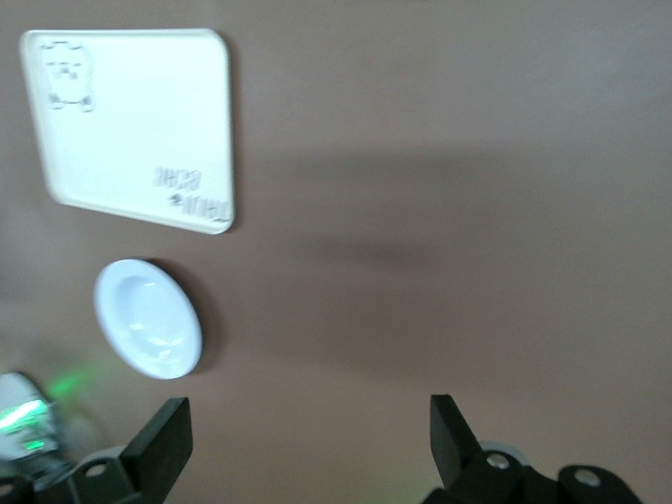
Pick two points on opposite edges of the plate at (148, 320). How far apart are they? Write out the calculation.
Physical span ≈ 21.9 cm
Edge pixels: (116, 262), (180, 376)
Span in pixels = sqrt((180 - 116)^2 + (376 - 262)^2) = 131 px
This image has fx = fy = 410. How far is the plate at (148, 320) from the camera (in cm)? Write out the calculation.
Distance = focal length * physical span / span in pixels = 410 * 21.9 / 131 = 68.5 cm
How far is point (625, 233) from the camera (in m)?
0.397
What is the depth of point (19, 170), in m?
0.741
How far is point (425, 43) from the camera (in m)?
0.416
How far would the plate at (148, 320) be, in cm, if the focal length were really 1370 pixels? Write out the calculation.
Distance = focal length * physical span / span in pixels = 1370 * 21.9 / 131 = 229.0 cm
